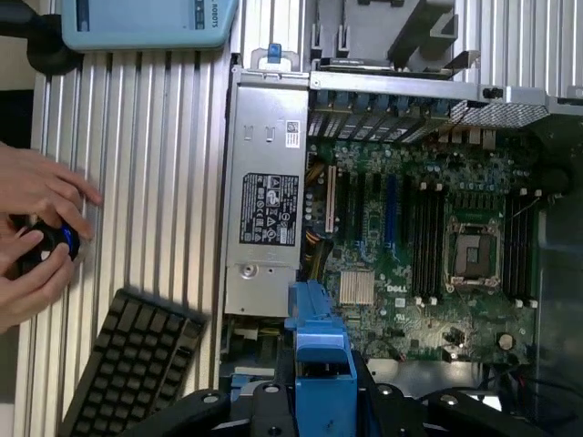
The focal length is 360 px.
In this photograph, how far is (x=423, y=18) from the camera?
1.284ft

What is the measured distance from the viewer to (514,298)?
0.48 metres

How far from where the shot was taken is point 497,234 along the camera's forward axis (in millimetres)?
483

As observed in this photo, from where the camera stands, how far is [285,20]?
0.50 meters

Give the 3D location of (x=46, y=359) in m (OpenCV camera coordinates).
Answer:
(-0.330, 0.185, 0.480)

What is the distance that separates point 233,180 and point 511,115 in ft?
0.98

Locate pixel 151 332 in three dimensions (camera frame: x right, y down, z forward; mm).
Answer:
(-177, 140, 453)

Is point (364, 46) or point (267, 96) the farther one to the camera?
point (364, 46)

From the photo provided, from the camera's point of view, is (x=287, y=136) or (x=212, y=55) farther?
(x=212, y=55)

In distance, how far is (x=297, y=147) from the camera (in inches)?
12.97

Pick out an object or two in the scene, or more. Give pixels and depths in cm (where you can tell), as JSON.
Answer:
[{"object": "motherboard", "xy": [429, 246], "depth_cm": 48.0}, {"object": "power supply", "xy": [265, 209], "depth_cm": 32.7}, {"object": "blue carrier", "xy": [240, 381]}, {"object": "keyboard", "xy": [127, 373], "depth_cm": 44.8}]

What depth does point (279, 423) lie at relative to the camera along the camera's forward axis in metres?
0.08

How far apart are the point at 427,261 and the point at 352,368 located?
1.332ft

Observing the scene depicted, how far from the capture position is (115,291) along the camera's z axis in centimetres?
48.2

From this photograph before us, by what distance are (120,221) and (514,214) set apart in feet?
1.75

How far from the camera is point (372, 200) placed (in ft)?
1.57

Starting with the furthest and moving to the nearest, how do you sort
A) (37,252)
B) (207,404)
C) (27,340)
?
(27,340)
(37,252)
(207,404)

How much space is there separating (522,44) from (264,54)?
0.41m
